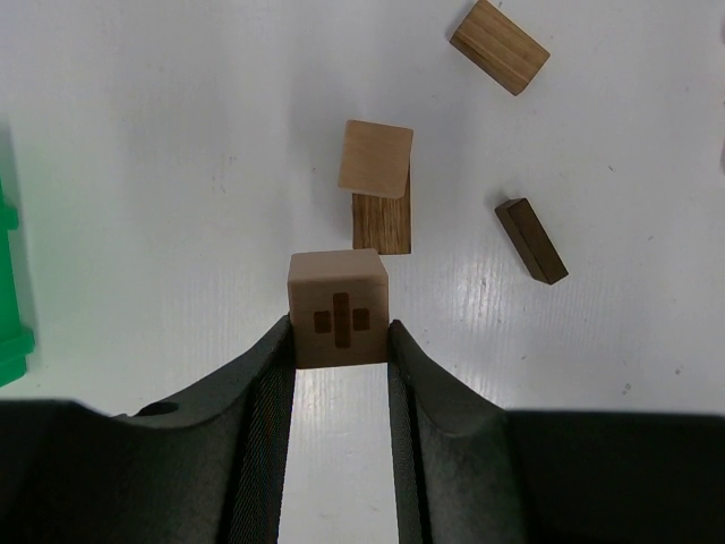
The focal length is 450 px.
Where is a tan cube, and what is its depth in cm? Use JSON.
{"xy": [338, 296], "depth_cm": 13.0}
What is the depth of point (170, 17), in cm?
29.7
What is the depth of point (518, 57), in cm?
28.8
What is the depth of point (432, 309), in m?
0.32
